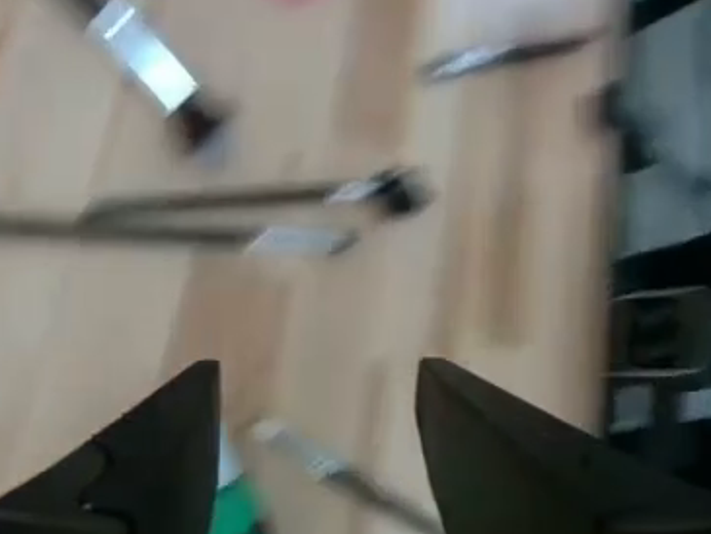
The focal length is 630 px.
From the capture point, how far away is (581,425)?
0.346 m

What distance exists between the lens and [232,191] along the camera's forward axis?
0.258 metres

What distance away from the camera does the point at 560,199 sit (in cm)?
37.1

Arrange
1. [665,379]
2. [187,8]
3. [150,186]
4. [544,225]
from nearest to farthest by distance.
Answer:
[150,186] < [187,8] < [665,379] < [544,225]

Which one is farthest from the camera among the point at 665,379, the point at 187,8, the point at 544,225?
the point at 544,225

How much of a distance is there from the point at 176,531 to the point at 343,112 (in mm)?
250

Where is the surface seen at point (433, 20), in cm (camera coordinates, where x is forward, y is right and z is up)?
(34.1, 3.9, 12.9)

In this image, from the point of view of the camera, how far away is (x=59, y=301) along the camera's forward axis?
212mm

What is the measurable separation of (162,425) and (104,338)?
159 millimetres

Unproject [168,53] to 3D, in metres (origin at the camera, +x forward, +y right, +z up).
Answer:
(0.252, -0.077, 0.087)

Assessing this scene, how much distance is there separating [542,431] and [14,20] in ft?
0.763

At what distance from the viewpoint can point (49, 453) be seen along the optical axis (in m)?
0.202

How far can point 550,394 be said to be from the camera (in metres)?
0.338

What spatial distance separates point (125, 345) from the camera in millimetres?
222

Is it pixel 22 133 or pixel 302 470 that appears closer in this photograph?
pixel 22 133

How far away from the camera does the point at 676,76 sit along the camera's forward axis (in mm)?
2112

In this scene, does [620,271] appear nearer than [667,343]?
No

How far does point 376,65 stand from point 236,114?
8.4 cm

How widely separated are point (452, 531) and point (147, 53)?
0.724ft

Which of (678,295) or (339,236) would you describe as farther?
(678,295)

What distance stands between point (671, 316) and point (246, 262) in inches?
8.50

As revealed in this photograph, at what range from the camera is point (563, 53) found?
39.7cm

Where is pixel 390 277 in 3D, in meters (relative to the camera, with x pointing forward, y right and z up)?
(0.295, 0.015, -0.005)
